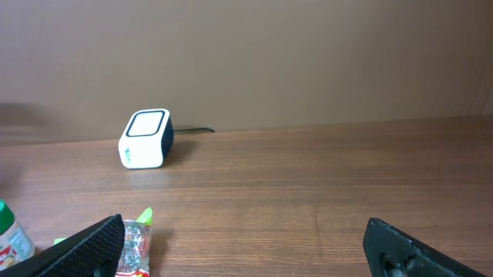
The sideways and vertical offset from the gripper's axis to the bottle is 0.276 metres to the left and 0.170 metres down.
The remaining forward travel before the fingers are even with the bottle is 0.146 metres.
